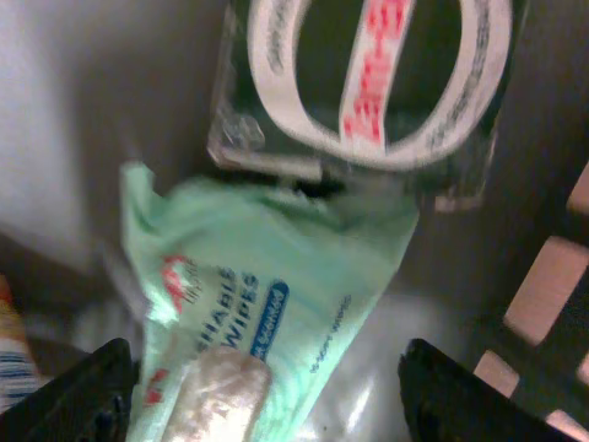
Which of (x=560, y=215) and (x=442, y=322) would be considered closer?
(x=560, y=215)

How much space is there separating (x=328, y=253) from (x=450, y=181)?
34mm

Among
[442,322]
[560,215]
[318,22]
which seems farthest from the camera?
[442,322]

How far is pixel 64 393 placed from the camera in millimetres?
66

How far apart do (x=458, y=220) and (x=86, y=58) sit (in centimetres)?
11.5

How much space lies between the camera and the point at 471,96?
0.300 feet

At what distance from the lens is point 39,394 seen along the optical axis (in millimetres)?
64

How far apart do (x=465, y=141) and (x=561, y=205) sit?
0.139 feet

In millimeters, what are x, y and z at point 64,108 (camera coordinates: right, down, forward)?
(-61, -30, 101)

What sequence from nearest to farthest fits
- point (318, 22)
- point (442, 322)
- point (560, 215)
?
point (318, 22) < point (560, 215) < point (442, 322)

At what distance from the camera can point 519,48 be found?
0.368ft

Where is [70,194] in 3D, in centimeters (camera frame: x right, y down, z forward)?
(-6.3, -0.7, 10.7)

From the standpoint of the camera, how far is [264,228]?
0.10m

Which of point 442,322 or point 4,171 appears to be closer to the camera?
point 4,171

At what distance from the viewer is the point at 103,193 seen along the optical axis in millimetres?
109

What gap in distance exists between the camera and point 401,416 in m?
0.14

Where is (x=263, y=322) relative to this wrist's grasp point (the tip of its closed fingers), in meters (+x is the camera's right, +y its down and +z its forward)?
(0.001, -0.009, 0.002)

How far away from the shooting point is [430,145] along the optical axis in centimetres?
9.3

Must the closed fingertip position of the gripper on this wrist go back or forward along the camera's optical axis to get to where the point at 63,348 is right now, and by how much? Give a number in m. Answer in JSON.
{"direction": "forward", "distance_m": 0.024}

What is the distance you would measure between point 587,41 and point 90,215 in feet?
0.47

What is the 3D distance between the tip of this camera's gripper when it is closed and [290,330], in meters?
0.01

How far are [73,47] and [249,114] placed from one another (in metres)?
0.05

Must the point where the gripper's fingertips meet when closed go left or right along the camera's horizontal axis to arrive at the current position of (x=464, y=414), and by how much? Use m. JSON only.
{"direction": "right", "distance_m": 0.036}

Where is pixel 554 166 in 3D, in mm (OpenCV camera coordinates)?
(74, -16, 119)

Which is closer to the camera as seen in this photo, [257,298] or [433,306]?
[257,298]

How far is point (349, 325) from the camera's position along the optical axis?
0.10 meters
